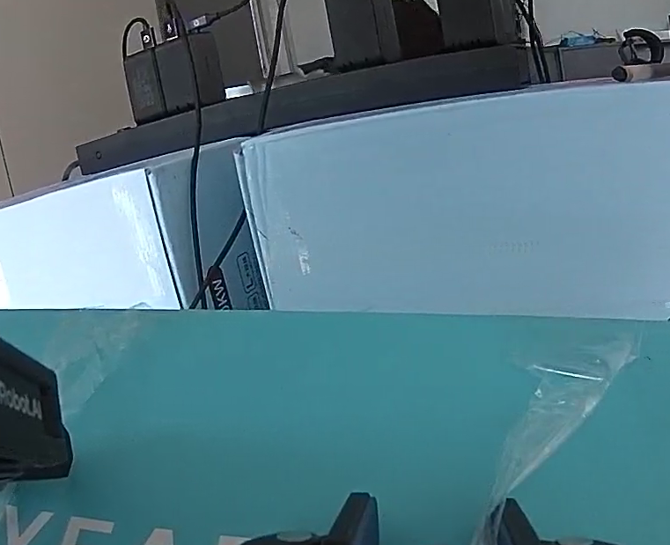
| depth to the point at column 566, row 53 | 3.12 m |
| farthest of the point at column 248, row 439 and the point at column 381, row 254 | the point at column 381, row 254 |
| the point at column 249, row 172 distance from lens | 0.37 m |
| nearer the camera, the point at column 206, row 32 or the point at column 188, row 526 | the point at column 188, row 526 |
